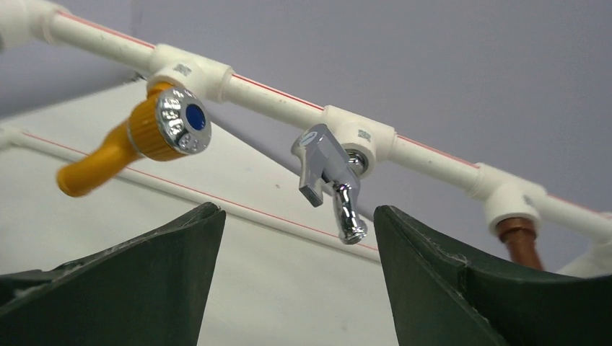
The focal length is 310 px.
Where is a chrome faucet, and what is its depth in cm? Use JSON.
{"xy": [334, 166], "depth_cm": 20.3}
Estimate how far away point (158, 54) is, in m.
0.245
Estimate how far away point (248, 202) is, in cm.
67.9
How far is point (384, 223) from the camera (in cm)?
13.3
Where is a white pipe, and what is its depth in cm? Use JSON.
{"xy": [22, 140], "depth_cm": 60.0}
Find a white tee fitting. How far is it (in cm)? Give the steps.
Location: (207, 81)
Endpoints: (150, 60), (224, 85)
Apparent size = √((224 − 150)² + (85 − 60)²) = 78 px
True size ≈ 6.0 cm
Distance = focal length × true size ÷ apparent size = 310 × 6.0 ÷ 78 = 23.8 cm
